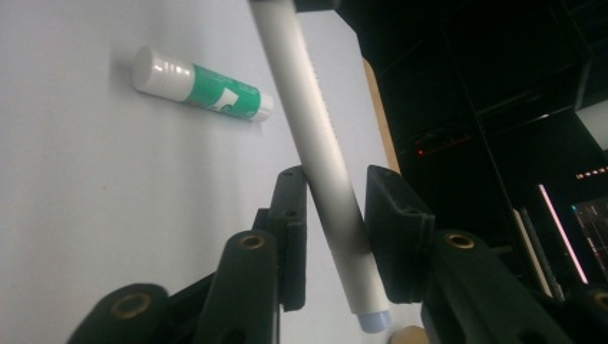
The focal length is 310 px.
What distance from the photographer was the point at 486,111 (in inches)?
71.21

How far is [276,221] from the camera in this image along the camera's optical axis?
73mm

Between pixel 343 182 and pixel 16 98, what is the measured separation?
0.147m

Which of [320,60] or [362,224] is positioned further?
[320,60]

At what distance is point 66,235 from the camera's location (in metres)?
0.132

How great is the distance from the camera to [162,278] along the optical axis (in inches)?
6.17

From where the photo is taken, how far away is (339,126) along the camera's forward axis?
14.93 inches

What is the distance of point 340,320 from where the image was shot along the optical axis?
0.257 m

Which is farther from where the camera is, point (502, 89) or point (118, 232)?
point (502, 89)

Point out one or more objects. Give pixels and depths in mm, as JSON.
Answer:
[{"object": "pen", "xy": [323, 172], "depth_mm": 94}]

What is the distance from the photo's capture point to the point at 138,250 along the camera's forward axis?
15.2 cm

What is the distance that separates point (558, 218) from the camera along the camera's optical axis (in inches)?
50.73

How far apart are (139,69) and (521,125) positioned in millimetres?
2016

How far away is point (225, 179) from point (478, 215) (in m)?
1.667

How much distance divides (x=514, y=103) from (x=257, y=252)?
2100 millimetres

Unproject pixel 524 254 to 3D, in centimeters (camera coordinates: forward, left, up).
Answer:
(93.0, -65.8, -24.9)

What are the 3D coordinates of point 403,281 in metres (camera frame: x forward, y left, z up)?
(0.077, -0.024, -0.027)

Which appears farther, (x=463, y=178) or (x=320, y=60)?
(x=463, y=178)
